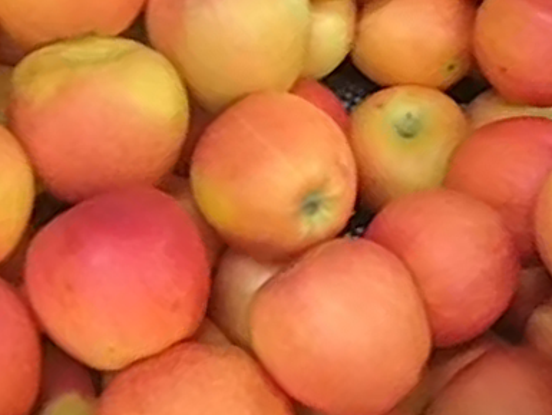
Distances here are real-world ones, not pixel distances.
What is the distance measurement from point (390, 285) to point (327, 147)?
6.7 cm

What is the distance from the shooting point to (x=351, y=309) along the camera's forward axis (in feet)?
1.103

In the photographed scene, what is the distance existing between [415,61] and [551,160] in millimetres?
107

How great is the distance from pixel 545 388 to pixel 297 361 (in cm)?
11.4

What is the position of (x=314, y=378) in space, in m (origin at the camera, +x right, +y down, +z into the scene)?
(0.015, 0.063, 0.336)

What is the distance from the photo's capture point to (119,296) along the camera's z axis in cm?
34.4

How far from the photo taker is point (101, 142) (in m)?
0.368

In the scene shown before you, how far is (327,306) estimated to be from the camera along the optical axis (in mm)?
336

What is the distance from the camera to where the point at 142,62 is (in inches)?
14.82

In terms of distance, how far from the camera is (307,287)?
0.341 meters

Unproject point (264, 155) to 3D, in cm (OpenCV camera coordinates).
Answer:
(-0.4, -2.1, 37.0)

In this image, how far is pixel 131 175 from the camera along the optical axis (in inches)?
14.86

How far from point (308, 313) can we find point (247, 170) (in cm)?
6.9

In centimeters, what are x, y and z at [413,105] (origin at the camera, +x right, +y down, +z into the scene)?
(7.2, -5.3, 47.1)

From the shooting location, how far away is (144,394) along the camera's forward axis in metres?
0.341

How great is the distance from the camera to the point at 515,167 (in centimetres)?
40.7
